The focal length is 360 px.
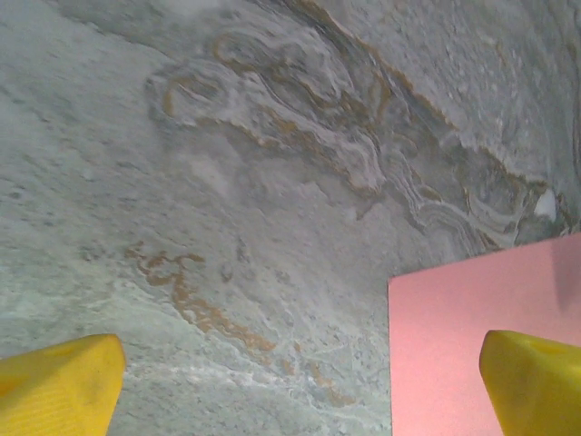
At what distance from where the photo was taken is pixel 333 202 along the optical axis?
0.155 meters

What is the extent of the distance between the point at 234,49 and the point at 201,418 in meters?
0.144

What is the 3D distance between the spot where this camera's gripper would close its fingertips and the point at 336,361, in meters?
0.080

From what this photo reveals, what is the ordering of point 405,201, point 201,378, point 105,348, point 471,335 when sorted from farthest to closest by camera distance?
point 471,335 > point 405,201 > point 201,378 > point 105,348

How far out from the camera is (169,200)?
12.8cm

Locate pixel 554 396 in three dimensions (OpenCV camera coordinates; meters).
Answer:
(0.050, 0.034, 0.068)

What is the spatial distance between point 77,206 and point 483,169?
188 mm

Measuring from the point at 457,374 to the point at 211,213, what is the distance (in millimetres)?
166

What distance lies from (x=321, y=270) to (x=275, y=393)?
5.7 cm

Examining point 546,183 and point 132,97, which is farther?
point 546,183

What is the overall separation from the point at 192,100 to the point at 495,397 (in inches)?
5.08

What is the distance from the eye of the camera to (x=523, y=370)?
0.077 m

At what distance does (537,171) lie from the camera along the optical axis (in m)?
0.207

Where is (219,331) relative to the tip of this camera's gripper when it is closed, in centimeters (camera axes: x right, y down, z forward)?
(-3.1, 1.0, 4.8)

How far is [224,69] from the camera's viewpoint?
13.1cm

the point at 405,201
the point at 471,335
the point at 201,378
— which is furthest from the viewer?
the point at 471,335

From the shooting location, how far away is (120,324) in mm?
126

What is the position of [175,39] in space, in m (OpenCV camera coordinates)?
(-0.042, -0.062, 0.123)

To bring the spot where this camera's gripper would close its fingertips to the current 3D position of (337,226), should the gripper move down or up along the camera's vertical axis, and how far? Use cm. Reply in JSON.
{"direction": "up", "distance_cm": 3.1}

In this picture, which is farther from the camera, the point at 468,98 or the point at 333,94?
the point at 468,98

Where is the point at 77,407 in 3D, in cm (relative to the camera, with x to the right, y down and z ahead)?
(-4.7, 4.1, 7.6)

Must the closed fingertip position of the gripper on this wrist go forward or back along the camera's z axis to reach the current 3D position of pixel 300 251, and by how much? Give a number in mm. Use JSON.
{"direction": "forward", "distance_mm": 58}

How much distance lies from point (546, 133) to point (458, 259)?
0.095 m

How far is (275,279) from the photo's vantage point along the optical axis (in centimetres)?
14.8

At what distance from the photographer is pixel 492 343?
8.8 cm

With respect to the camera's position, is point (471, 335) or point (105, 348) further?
point (471, 335)

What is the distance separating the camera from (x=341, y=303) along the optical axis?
6.39 inches
